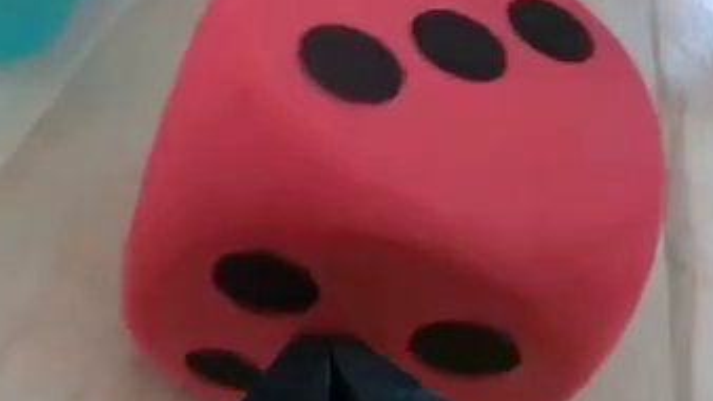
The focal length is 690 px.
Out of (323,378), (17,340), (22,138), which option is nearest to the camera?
(323,378)

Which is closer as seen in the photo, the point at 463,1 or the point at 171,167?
the point at 171,167

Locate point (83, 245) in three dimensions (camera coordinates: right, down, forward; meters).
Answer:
(-0.067, 0.011, 0.160)

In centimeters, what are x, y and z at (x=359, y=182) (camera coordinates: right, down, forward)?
(0.0, -0.2, 9.5)

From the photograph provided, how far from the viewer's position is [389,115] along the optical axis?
10.2 cm

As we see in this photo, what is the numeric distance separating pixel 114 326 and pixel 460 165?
93mm

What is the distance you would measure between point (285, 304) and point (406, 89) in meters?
0.04

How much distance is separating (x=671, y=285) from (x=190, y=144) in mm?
174

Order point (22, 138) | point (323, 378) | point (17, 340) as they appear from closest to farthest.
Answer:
1. point (323, 378)
2. point (17, 340)
3. point (22, 138)

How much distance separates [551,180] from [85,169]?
0.395 ft

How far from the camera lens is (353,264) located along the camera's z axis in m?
0.10

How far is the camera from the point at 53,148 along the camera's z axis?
6.83 inches

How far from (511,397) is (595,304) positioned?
0.072 feet

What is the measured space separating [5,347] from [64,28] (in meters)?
0.10

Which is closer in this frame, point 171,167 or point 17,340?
point 171,167

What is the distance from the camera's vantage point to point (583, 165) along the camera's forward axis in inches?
4.34

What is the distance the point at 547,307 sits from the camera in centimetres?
10.3

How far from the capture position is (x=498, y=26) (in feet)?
0.41

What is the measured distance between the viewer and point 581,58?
0.13m

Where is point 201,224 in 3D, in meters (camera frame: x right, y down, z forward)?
(-0.023, 0.004, 0.101)

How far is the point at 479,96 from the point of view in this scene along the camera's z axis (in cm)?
11.1

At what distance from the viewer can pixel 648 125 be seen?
12.2 centimetres

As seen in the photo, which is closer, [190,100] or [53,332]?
[190,100]
